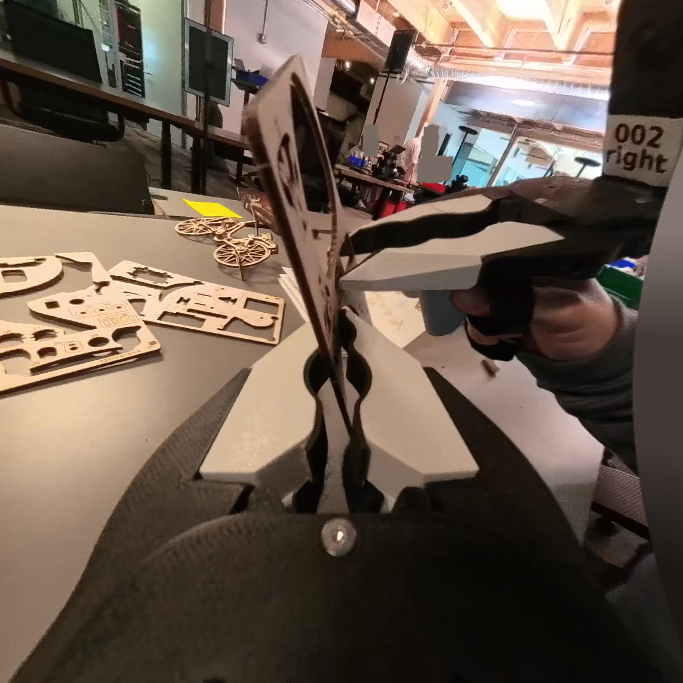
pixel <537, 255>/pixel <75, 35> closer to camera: pixel <537, 255>
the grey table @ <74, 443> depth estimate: 15 cm
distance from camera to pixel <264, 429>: 7 cm
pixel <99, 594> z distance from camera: 5 cm
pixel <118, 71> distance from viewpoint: 437 cm
